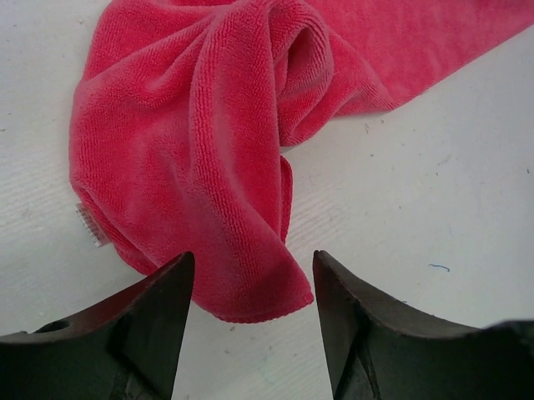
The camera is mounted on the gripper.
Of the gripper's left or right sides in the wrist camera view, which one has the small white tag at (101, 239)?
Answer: left
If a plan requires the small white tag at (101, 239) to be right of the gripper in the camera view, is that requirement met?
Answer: no
